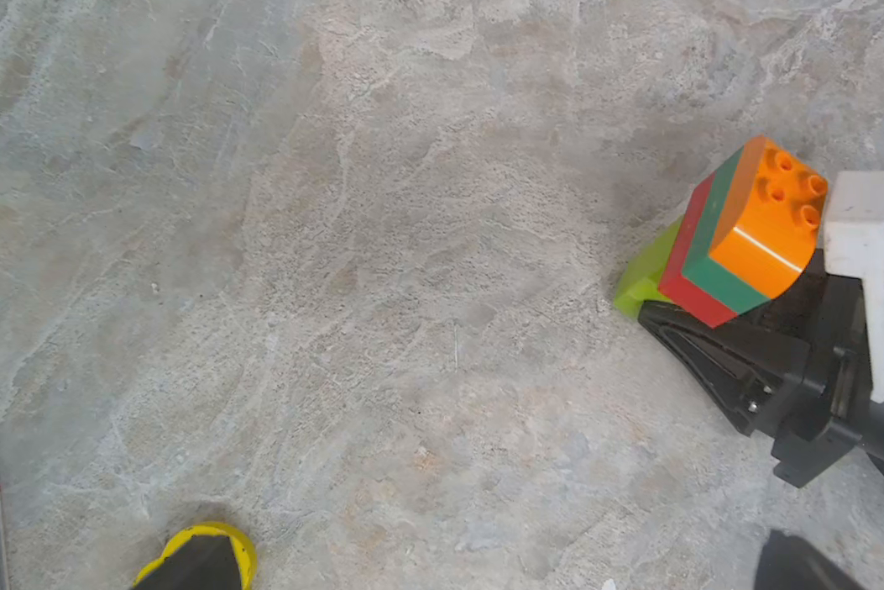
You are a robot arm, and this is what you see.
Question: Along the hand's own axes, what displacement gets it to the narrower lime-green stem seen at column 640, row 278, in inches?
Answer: Shift 2.8 inches right, 2.4 inches down and 7.4 inches forward.

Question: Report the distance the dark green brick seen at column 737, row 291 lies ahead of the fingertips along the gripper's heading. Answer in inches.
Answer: Approx. 5.1 inches.

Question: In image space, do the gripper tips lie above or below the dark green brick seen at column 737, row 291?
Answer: In the photo, the gripper tips are below the dark green brick seen at column 737, row 291.

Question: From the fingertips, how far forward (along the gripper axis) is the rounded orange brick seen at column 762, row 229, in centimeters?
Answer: Approximately 12.7 centimeters.

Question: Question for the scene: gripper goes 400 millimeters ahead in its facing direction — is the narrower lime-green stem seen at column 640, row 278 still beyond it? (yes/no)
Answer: No.

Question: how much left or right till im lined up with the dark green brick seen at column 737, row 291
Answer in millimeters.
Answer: Probably 95 millimeters right.

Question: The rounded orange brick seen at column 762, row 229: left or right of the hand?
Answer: I'd say right.

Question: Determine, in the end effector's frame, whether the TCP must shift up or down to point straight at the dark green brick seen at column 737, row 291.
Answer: To aim directly at the dark green brick seen at column 737, row 291, the end effector must shift, in its own frame, down.

